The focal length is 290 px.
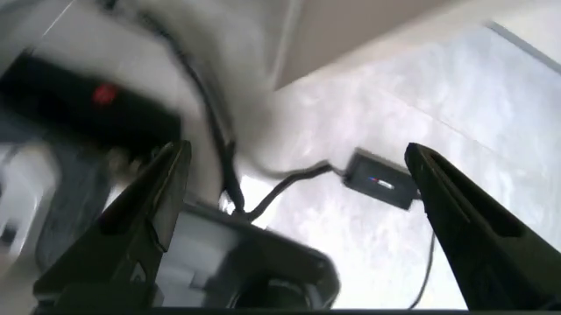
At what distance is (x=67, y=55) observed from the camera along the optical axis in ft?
1.50

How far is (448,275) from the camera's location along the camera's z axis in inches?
35.98

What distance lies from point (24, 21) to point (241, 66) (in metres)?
0.41

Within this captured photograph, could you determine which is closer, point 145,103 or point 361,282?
point 145,103

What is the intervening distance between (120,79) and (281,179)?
1.514 feet

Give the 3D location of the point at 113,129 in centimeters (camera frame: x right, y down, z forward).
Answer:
(-27.9, -4.7, 48.1)

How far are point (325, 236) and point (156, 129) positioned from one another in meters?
0.56

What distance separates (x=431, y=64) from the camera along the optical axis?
2.583 feet

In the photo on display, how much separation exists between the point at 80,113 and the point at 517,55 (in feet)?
3.52

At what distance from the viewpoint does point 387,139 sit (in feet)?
2.65

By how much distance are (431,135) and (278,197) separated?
474 mm

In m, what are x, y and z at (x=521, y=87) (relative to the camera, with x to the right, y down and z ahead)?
(0.701, -0.203, 0.827)

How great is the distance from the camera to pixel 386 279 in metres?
0.88

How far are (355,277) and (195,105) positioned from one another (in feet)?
2.29

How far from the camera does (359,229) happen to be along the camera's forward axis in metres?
0.84

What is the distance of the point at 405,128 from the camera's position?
2.656 ft

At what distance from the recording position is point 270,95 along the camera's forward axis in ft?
2.46

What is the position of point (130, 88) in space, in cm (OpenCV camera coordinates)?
(-24.7, -11.3, 47.4)

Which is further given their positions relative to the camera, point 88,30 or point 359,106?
point 359,106

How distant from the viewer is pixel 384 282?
2.903 feet
